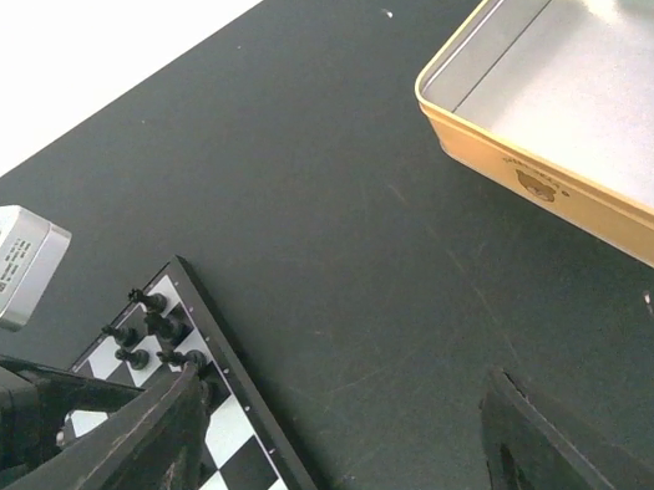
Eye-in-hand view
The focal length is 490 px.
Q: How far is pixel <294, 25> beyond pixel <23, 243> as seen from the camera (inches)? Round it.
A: 12
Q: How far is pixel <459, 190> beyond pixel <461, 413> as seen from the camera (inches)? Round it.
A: 2
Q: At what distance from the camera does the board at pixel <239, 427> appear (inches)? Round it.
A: 12
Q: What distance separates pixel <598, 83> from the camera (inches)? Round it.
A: 12
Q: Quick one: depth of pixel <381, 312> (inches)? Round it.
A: 12
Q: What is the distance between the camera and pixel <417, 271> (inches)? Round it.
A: 12
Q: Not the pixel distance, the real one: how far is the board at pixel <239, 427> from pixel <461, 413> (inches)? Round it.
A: 5
